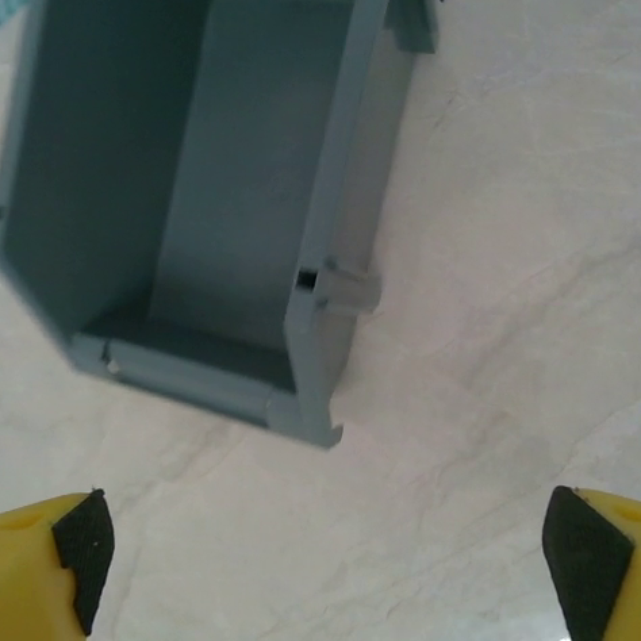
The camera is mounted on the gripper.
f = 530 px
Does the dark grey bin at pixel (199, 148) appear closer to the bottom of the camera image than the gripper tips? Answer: No.
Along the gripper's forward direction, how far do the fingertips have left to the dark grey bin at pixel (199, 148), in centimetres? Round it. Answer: 27 cm.
